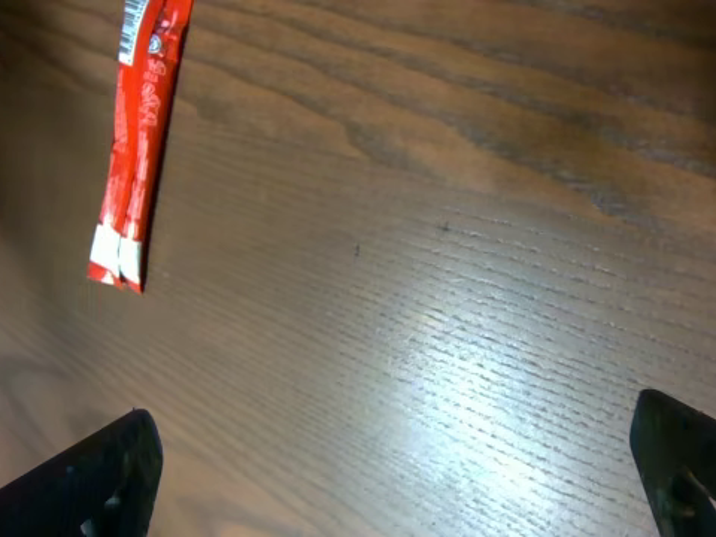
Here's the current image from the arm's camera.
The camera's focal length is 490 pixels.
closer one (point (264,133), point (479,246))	point (479,246)
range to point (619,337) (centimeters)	15
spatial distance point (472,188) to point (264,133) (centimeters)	9
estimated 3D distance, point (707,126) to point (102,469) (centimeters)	17
